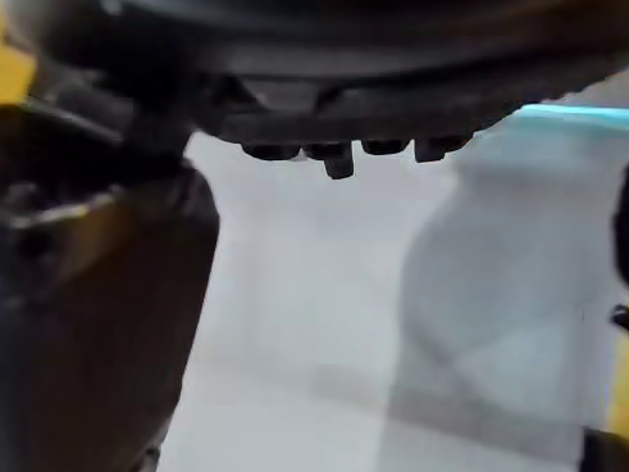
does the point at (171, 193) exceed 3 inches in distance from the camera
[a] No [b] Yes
[a] No
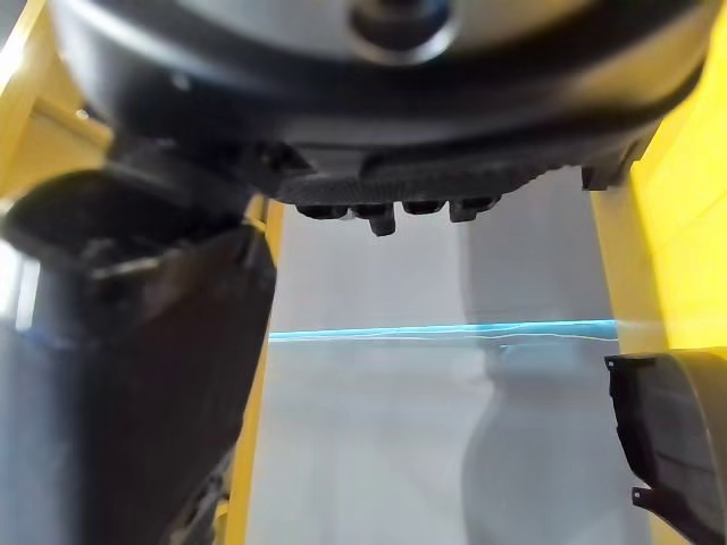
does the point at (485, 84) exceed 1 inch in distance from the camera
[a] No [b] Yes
[b] Yes
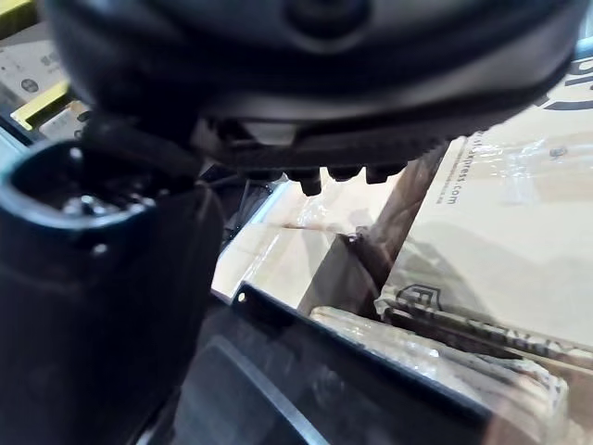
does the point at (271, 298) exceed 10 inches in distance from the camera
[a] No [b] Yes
[a] No
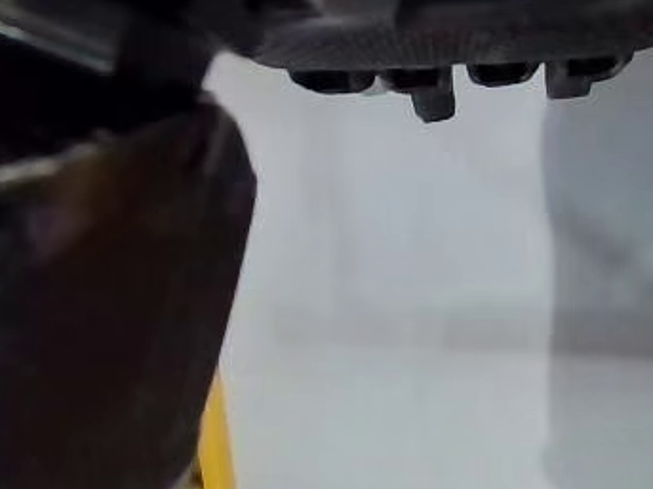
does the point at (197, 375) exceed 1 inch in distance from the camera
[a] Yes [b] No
[a] Yes
